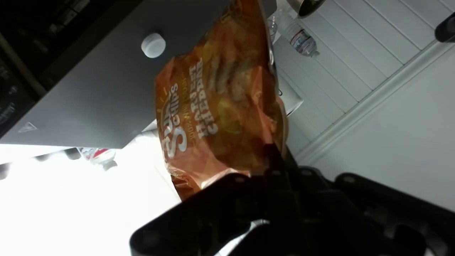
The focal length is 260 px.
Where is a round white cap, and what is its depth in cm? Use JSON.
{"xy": [154, 43], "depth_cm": 28.0}
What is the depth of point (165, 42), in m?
0.299
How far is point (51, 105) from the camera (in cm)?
26.6
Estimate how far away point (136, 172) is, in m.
0.772
